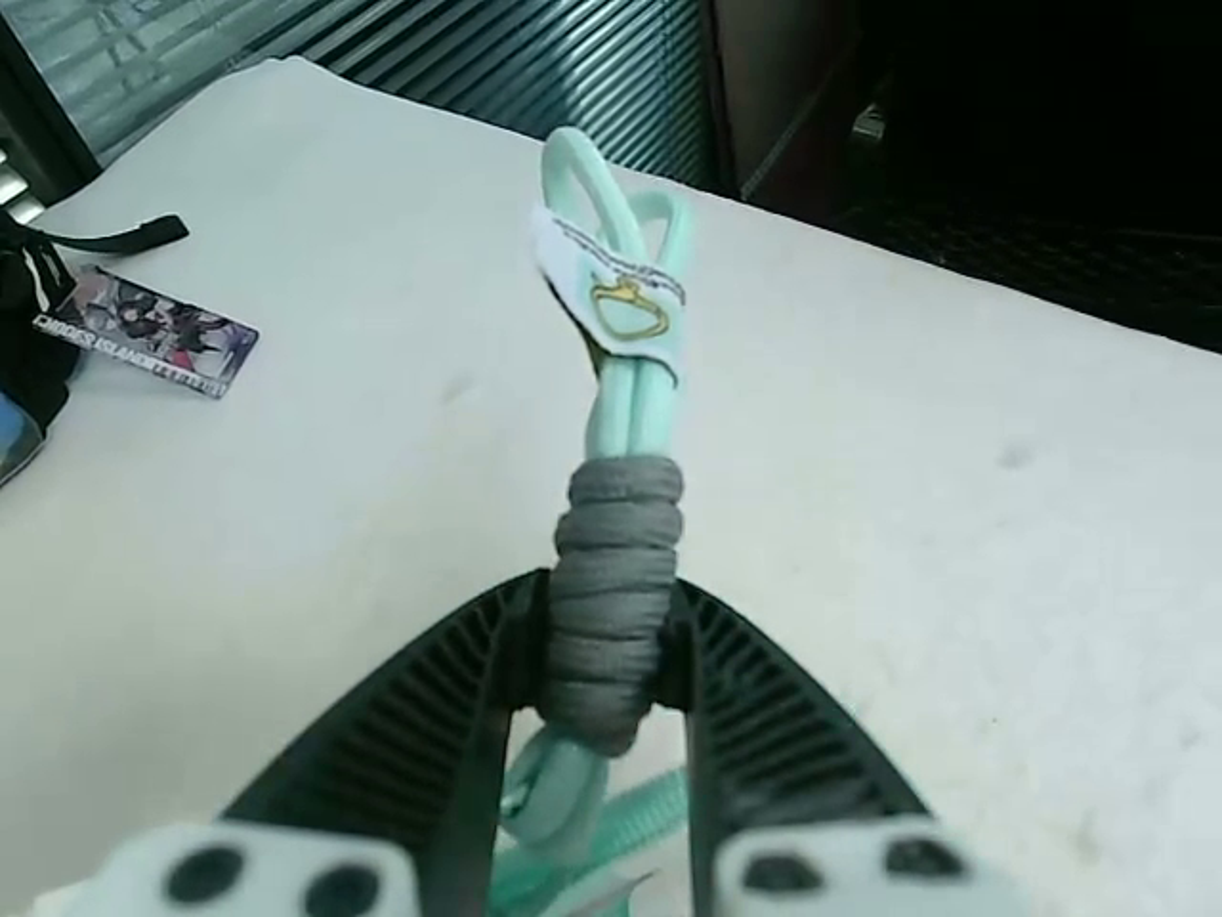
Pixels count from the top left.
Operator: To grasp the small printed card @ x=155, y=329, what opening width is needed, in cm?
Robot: Approximately 4.0 cm.
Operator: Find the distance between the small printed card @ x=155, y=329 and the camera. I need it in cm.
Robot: Approximately 45.0 cm.
